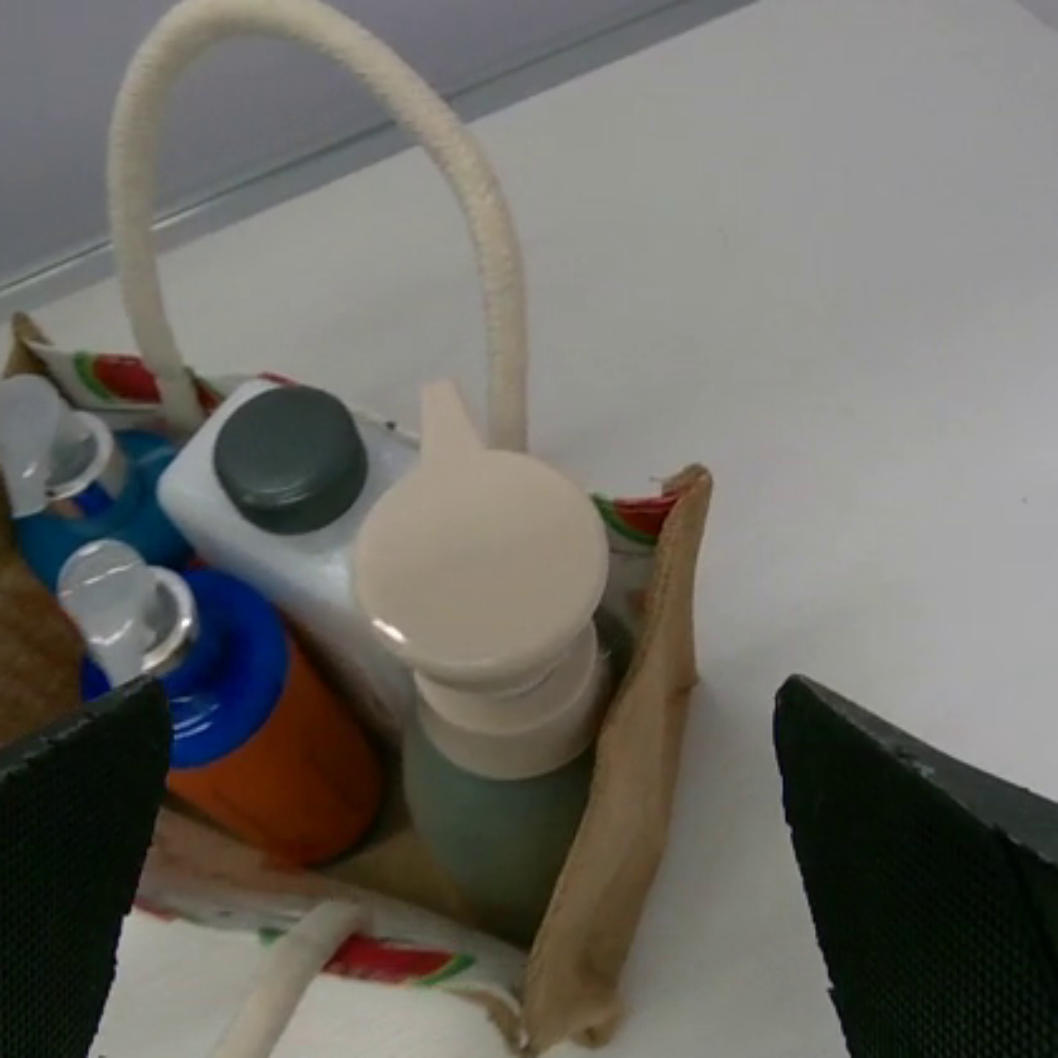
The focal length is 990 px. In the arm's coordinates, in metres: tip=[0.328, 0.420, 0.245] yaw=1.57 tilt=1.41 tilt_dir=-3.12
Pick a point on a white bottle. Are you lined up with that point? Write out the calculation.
White bottle: at (271, 491)
Going straight down, the gripper lands at: (516, 872)
Gap right in the picture ≈ -0.051 m
Gap up in the picture ≈ 0.072 m
Picture right, in the arm's axes = (cos(yaw), sin(yaw)) = (cos(1.57), sin(1.57)) = (0.001, 1.000)
Picture up, in the arm's axes = (-sin(yaw), cos(yaw)) = (-1.000, 0.001)
Move = gap right × picture right + gap up × picture up = -0.051 × (0.001, 1.000) + 0.072 × (-1.000, 0.001) = (-0.072, -0.051) m
Goal = tip + move = (0.328, 0.420) + (-0.072, -0.051) = (0.256, 0.369) m
Length of the move = √((-0.072)² + (-0.051)²) = 0.088 m
Lined up (within 0.02 m)? 0.088 ≥ 0.02, so no
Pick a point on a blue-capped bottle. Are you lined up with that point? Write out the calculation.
Blue-capped bottle: at (79, 483)
Going straight down, the gripper lands at: (516, 872)
Gap right in the picture ≈ -0.111 m
Gap up in the picture ≈ 0.092 m
Picture right, in the arm's axes = (cos(yaw), sin(yaw)) = (cos(1.57), sin(1.57)) = (0.001, 1.000)
Picture up, in the arm's axes = (-sin(yaw), cos(yaw)) = (-1.000, 0.001)
Move = gap right × picture right + gap up × picture up = -0.111 × (0.001, 1.000) + 0.092 × (-1.000, 0.001) = (-0.092, -0.111) m
Goal = tip + move = (0.328, 0.420) + (-0.092, -0.111) = (0.236, 0.309) m
Length of the move = √((-0.092)² + (-0.111)²) = 0.144 m
Lined up (within 0.02 m)? 0.144 ≥ 0.02, so no
